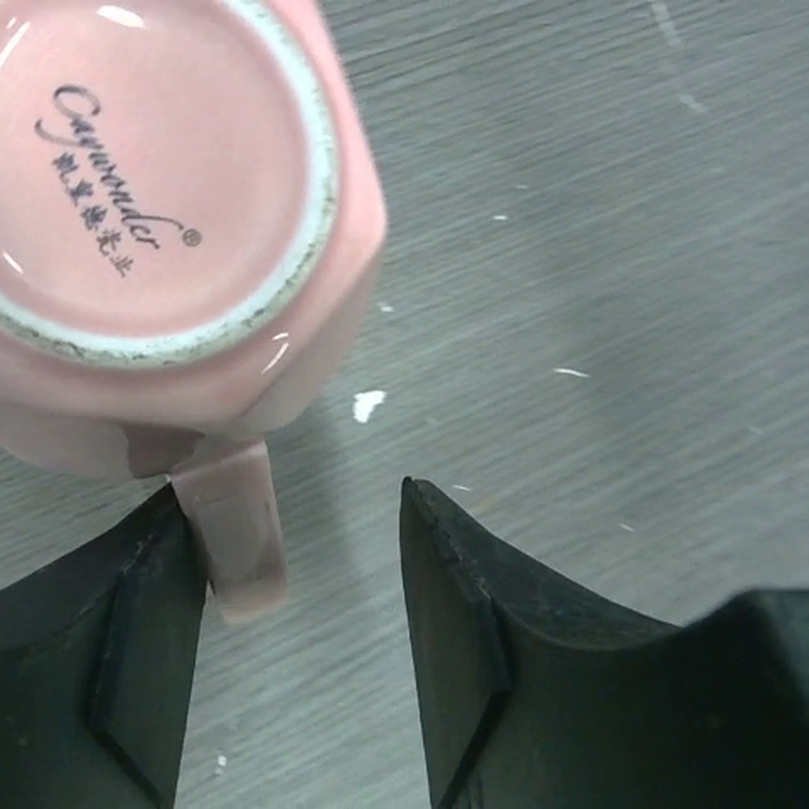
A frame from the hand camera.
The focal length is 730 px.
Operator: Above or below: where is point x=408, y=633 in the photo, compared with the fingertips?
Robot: below
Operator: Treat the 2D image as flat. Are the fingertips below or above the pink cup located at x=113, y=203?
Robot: below
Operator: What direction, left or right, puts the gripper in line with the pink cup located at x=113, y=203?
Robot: left
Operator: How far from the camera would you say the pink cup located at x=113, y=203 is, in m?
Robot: 0.078 metres
